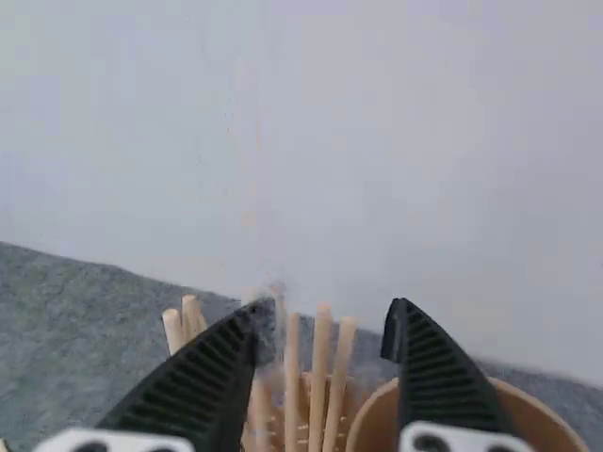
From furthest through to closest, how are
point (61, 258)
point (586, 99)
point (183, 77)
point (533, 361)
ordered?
point (61, 258) > point (533, 361) > point (183, 77) > point (586, 99)

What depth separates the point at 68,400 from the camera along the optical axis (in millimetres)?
314

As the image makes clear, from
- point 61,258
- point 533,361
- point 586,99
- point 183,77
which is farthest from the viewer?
point 61,258

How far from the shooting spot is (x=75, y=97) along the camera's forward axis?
0.306 metres

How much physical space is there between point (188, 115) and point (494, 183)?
20.6 centimetres

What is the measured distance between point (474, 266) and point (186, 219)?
0.767 ft

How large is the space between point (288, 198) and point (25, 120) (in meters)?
0.215

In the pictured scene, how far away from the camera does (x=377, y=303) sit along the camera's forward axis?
1.197 ft

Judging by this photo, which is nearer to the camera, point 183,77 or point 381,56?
point 381,56

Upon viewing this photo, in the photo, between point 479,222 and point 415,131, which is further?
point 479,222

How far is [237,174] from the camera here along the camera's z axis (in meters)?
0.315

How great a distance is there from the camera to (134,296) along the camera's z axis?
39.0 cm

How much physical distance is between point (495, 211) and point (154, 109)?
0.792 ft

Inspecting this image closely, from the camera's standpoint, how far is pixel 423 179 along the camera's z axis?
0.914 ft

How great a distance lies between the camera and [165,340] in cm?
35.7

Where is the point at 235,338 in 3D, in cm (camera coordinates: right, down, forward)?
(-1.9, 2.8, 10.6)

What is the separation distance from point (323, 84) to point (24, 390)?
0.311 meters

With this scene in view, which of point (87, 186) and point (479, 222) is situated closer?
point (479, 222)

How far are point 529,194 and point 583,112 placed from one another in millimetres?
57

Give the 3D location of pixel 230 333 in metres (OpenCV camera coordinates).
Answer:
(-0.020, 0.027, 0.107)

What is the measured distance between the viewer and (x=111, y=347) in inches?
13.79

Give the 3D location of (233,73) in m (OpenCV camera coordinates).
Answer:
(-0.048, -0.095, 0.264)

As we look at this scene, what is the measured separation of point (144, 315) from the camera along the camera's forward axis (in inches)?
14.75
